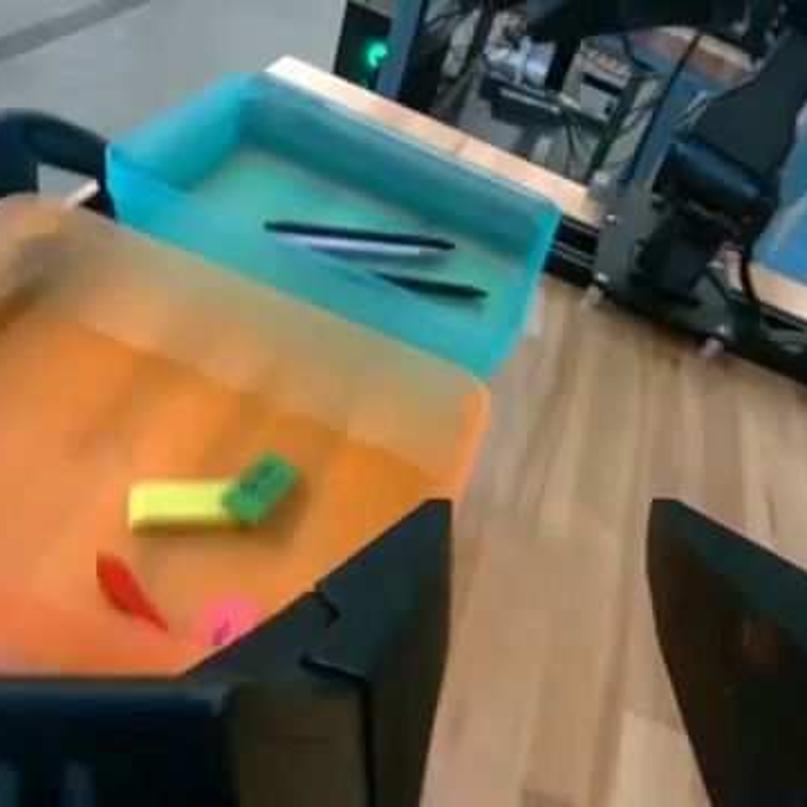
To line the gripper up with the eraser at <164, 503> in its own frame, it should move 0.161 m left and 0.096 m down.
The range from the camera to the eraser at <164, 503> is 0.327 m.
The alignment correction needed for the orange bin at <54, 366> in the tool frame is 0.233 m left and 0.048 m down.
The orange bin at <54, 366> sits 0.347 m from the gripper's fingertips.
